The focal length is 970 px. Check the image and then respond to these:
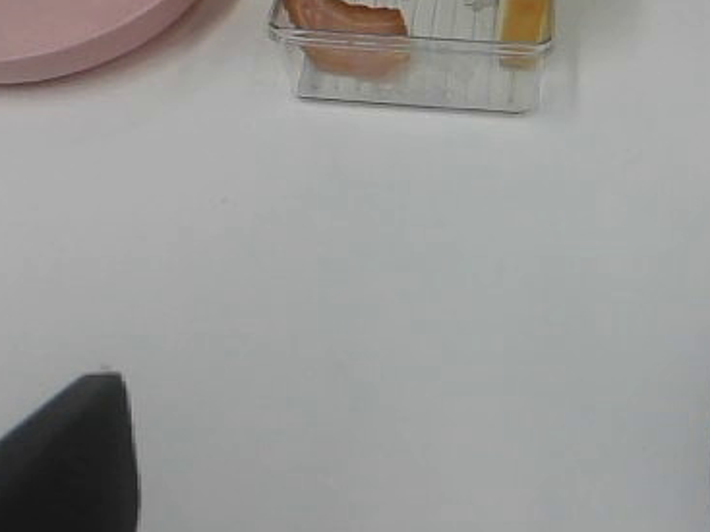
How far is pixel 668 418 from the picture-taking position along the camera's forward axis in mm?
366

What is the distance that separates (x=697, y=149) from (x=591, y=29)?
0.09m

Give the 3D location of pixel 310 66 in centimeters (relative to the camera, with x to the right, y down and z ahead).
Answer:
(-2.1, -9.5, 45.7)

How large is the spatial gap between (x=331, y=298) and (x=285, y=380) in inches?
1.59

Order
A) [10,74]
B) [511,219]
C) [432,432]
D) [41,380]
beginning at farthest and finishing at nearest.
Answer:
[10,74], [511,219], [41,380], [432,432]

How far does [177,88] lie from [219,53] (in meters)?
0.03

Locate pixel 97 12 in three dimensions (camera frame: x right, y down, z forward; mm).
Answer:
(-136, -134, 512)

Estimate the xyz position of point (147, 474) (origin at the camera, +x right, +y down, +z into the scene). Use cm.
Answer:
(-7.5, 7.6, 37.1)

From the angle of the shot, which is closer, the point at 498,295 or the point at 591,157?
the point at 498,295

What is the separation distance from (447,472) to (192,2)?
28.3cm

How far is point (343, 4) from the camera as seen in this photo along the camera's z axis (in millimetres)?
465

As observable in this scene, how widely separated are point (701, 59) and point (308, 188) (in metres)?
0.21

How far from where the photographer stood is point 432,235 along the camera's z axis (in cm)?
42.2

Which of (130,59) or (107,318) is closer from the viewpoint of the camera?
(107,318)

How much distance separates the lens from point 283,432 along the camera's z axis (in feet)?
1.23

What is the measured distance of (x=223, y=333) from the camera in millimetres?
402

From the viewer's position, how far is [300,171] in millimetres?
448

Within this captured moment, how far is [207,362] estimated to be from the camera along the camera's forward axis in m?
0.39

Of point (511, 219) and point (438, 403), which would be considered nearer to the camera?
point (438, 403)

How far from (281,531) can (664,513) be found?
0.443 ft

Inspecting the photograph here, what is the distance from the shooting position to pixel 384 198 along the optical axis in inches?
17.17

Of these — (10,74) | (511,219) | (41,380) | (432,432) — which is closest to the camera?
(432,432)

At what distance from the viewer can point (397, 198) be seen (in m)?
0.44
